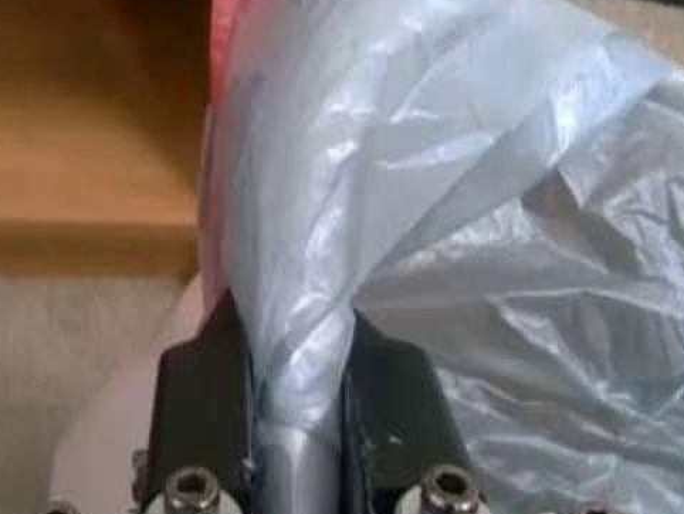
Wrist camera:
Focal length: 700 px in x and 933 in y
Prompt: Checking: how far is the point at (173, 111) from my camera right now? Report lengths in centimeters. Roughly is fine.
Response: 48 cm

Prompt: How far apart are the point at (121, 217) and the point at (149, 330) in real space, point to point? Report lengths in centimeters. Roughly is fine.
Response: 8 cm

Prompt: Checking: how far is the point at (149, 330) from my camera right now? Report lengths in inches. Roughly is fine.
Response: 19 in

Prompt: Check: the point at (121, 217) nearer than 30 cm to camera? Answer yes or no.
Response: No

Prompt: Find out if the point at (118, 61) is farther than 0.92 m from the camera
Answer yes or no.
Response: No

